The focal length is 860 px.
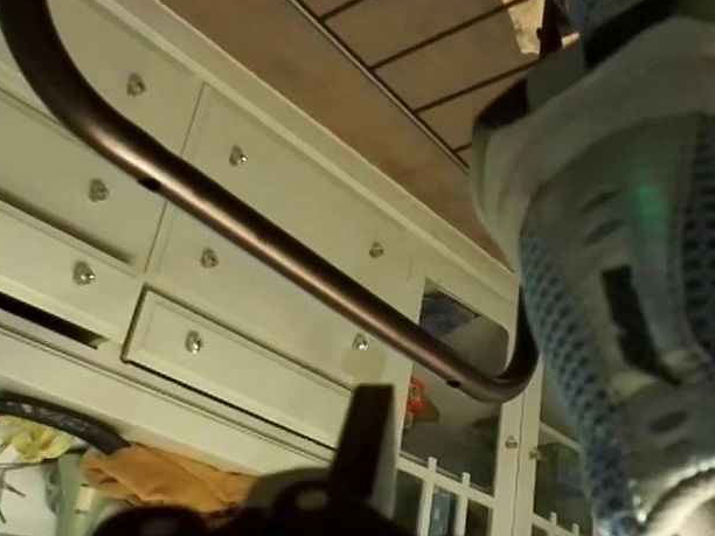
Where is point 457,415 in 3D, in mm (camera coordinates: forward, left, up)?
(2477, -294, -433)

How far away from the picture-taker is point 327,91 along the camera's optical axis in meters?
2.035

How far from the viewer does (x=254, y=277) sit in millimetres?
1874

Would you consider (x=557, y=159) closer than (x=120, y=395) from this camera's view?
Yes

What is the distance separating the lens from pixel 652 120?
147 mm

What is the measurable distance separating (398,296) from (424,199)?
302mm

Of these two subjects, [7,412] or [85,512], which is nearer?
[7,412]

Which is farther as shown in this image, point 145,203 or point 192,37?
point 192,37

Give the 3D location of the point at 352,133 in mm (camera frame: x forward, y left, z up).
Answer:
(2152, 8, 329)

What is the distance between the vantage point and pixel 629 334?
0.431 ft

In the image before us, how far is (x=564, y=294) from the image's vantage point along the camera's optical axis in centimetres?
14.6

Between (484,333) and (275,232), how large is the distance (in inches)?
92.28

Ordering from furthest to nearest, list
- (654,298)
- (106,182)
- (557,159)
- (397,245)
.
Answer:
1. (397,245)
2. (106,182)
3. (557,159)
4. (654,298)

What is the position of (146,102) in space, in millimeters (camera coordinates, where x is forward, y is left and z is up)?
(1806, 415, 329)

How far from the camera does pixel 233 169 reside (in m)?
1.918

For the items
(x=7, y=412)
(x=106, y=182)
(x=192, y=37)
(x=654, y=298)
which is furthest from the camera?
(x=192, y=37)

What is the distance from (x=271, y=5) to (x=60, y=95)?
5.436 ft

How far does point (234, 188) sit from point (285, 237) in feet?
5.311

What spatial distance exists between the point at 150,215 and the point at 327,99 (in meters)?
0.552

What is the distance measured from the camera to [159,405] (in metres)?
1.629

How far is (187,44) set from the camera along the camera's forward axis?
191.5cm

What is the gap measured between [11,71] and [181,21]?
431mm

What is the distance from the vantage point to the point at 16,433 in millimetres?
1631
